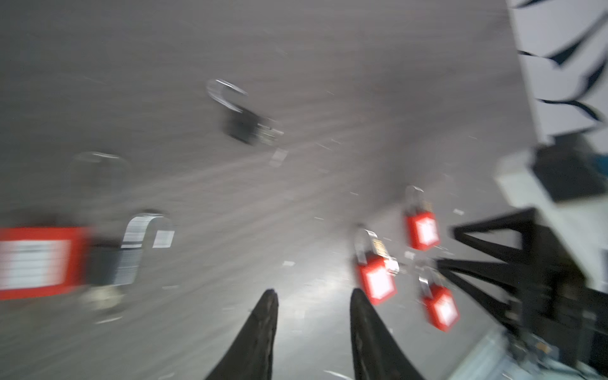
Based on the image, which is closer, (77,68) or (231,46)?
(77,68)

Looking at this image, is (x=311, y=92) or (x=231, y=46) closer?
(x=231, y=46)

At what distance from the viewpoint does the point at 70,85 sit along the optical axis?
18.2 centimetres

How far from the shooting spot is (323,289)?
0.264m

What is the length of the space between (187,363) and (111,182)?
0.561 feet

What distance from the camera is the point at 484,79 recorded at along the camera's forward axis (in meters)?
0.456

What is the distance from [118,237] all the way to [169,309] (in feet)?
0.249

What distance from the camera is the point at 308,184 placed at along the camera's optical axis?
267 mm

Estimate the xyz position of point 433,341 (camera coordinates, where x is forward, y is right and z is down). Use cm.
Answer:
(33.4, 19.1, 23.6)

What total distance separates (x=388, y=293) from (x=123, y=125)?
1.122 ft

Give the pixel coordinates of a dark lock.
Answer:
(115, 260)

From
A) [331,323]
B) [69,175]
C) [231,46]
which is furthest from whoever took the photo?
[331,323]

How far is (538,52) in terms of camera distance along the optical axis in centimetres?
54.9

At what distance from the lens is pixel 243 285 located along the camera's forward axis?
0.742 ft

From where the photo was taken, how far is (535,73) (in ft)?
1.847

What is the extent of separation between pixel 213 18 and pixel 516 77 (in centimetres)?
67.4

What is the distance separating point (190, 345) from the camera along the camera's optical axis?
7.98 inches

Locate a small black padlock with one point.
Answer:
[244,121]

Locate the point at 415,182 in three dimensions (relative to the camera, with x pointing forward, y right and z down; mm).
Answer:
(344, 167, 1)
